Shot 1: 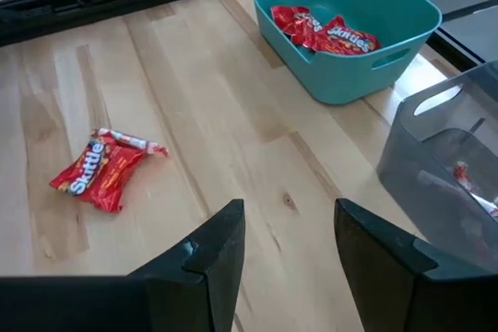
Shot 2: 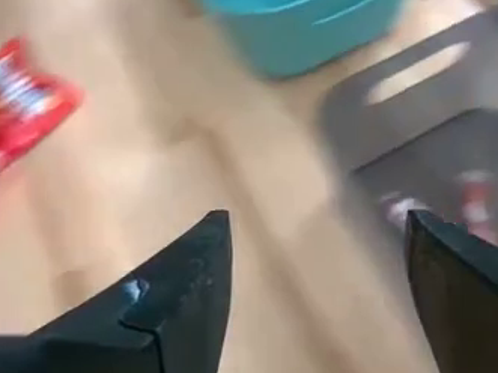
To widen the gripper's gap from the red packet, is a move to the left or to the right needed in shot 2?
Right
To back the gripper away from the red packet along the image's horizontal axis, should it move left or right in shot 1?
Left
